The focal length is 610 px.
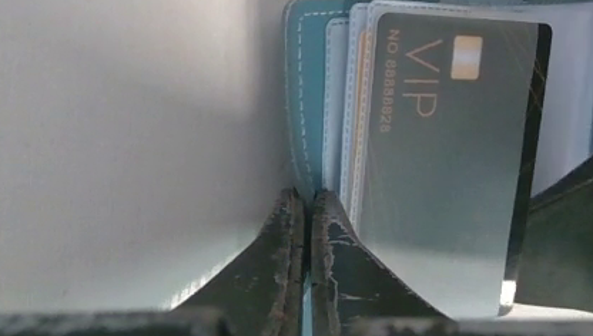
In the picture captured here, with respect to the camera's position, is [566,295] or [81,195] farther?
[566,295]

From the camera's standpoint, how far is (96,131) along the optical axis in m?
0.119

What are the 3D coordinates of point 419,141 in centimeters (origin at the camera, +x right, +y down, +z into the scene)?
(3.2, -0.7, 15.7)

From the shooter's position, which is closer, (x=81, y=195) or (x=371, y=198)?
(x=81, y=195)

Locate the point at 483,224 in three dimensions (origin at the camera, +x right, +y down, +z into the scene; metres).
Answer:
(0.053, 0.016, 0.172)

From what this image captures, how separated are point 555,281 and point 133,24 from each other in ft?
0.482

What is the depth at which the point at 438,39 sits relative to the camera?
15.0cm

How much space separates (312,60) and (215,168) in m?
0.033

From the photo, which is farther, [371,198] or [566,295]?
[566,295]

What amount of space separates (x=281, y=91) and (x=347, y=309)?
76 millimetres

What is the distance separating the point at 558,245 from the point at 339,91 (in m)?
0.089

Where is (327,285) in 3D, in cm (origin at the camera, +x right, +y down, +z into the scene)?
(0.5, 1.7, 9.0)

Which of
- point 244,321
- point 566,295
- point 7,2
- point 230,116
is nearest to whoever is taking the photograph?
point 244,321

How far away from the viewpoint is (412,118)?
154 mm

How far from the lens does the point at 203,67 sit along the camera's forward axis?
0.430ft

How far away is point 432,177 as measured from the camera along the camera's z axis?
161mm

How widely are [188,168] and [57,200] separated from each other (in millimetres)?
28

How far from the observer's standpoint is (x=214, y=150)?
0.137m

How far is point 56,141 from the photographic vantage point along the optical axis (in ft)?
0.378

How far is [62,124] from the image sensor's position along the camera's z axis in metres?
0.115

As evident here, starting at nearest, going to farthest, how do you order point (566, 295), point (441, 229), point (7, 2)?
point (7, 2), point (441, 229), point (566, 295)

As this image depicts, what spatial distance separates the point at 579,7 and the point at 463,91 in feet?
0.242

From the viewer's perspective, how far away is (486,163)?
0.165 meters
